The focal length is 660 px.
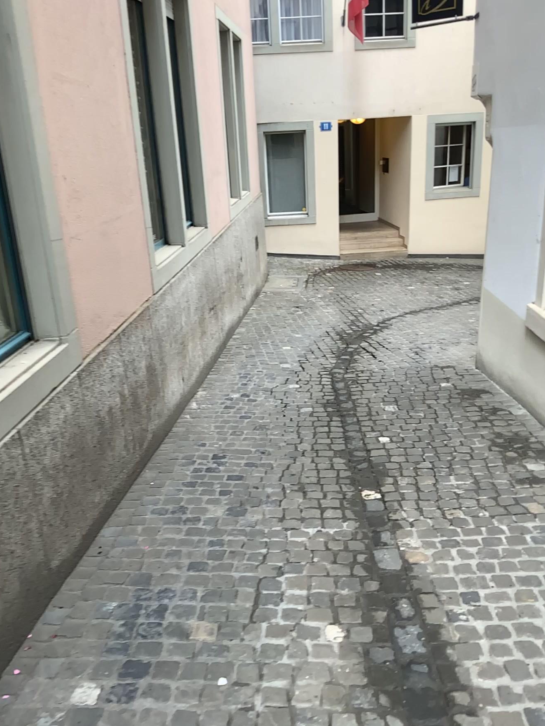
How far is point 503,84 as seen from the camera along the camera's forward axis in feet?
14.1

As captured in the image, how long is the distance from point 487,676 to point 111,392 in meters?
2.26

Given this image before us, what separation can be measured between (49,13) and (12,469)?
6.79ft

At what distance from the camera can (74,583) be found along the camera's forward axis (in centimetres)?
283

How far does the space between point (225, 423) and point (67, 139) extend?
2.27 metres

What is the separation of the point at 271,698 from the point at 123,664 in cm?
55

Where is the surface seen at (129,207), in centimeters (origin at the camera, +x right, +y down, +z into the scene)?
(-83, -90, 382)

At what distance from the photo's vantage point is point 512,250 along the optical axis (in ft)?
14.9

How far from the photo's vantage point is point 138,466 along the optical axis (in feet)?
13.2

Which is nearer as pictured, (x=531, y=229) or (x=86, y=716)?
(x=86, y=716)

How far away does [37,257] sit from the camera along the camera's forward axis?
9.48 ft

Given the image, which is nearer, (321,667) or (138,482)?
(321,667)

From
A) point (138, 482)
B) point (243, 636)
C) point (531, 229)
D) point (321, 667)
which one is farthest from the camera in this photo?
point (531, 229)

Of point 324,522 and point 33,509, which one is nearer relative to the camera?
point 33,509

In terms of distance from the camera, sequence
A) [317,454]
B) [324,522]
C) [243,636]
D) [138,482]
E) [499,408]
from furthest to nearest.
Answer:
[499,408]
[317,454]
[138,482]
[324,522]
[243,636]

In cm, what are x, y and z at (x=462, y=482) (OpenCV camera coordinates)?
(106, 66, 365)

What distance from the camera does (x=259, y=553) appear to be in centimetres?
306

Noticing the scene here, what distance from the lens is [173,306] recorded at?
15.9 feet

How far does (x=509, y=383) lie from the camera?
486 centimetres

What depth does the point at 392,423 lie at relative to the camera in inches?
181

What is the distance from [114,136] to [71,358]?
4.42 ft

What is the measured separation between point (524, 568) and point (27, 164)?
2.73m

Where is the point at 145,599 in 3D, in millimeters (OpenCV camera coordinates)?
(-522, 971, 2718)
